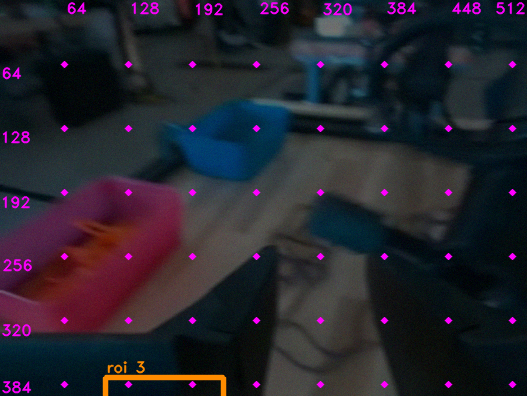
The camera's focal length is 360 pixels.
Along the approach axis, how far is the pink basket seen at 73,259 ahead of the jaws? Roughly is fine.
24 centimeters.
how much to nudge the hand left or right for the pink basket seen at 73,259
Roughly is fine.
Roughly 25 centimeters left for the pink basket seen at 73,259.
